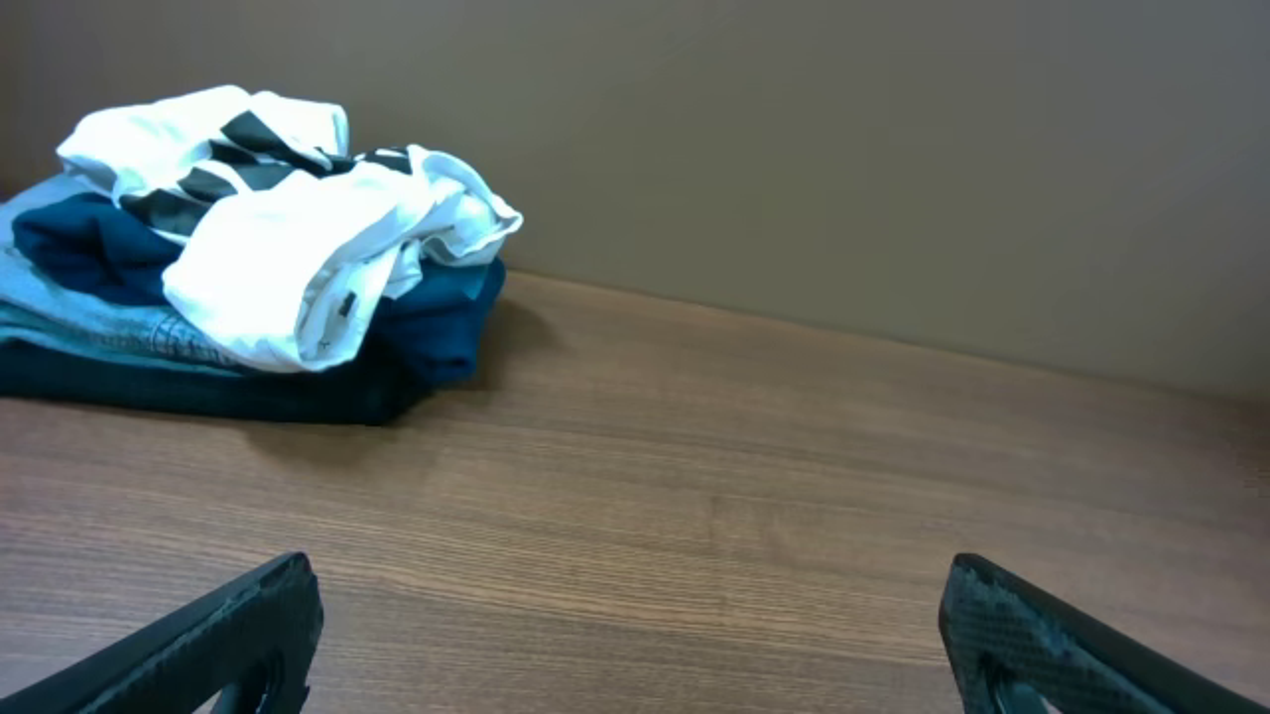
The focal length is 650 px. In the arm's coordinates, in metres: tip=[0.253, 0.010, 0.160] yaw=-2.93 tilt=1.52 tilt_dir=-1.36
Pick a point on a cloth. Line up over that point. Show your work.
Cloth: pixel (94, 248)
Spot straight below the gripper: below the picture
Error right in the picture ≈ -0.279 m
Error up in the picture ≈ 0.258 m
Picture right, in the arm's axes = (cos(yaw), sin(yaw)) = (cos(-2.93), sin(-2.93)) = (-0.978, -0.210)
Picture up, in the arm's axes = (-sin(yaw), cos(yaw)) = (0.210, -0.978)
Move = error right × picture right + error up × picture up = -0.279 × (-0.978, -0.210) + 0.258 × (0.210, -0.978) = (0.327, -0.194) m
New position = tip + move = (0.253, 0.010) + (0.327, -0.194) = (0.580, -0.184) m
Distance to move = √(0.327² + (-0.194)²) = 0.380 m
Lined up already (within 0.02 m)? 0.380 ≥ 0.02, so no
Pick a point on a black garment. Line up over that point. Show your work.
Black garment: pixel (364, 393)
Spot straight below the gripper: below the picture
Error right in the picture ≈ -0.130 m
Error up in the picture ≈ 0.245 m
Picture right, in the arm's axes = (cos(yaw), sin(yaw)) = (cos(-2.93), sin(-2.93)) = (-0.978, -0.210)
Picture up, in the arm's axes = (-sin(yaw), cos(yaw)) = (0.210, -0.978)
Move = error right × picture right + error up × picture up = -0.130 × (-0.978, -0.210) + 0.245 × (0.210, -0.978) = (0.179, -0.212) m
New position = tip + move = (0.253, 0.010) + (0.179, -0.212) = (0.432, -0.202) m
Distance to move = √(0.179² + (-0.212)²) = 0.277 m
Lined up already (within 0.02 m)? 0.277 ≥ 0.02, so no
